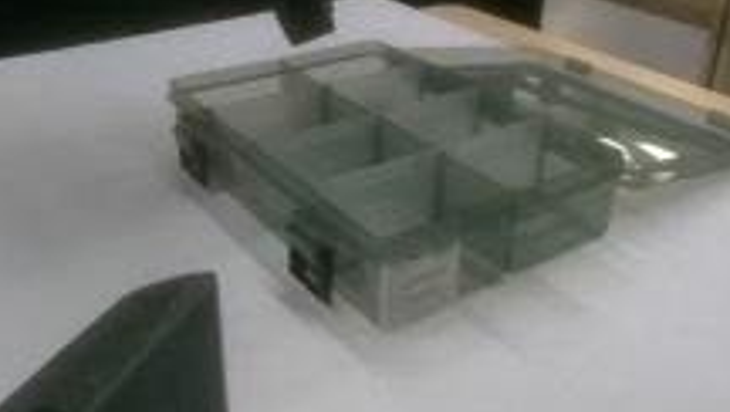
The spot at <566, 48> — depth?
61.7 centimeters
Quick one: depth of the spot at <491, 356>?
26.1 centimeters
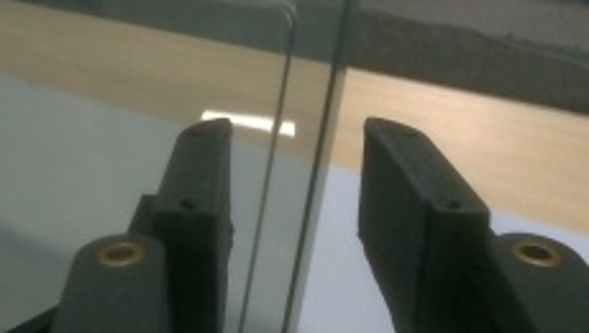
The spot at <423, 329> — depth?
8.2 centimeters
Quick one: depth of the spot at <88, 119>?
16.3 centimeters
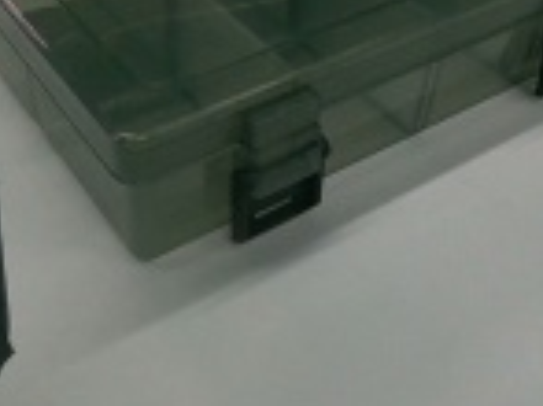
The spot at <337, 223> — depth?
22.1 centimeters
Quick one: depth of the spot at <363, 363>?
19.0 centimeters
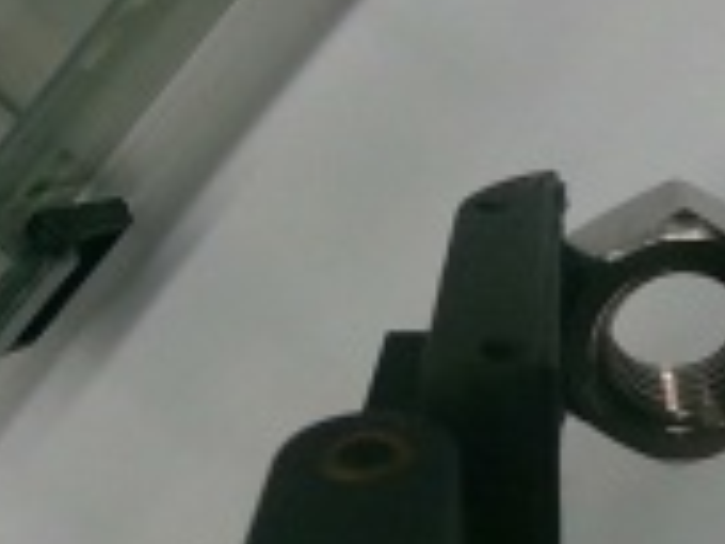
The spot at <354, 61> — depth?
17.8 centimeters
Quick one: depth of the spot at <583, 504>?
18.5 centimeters
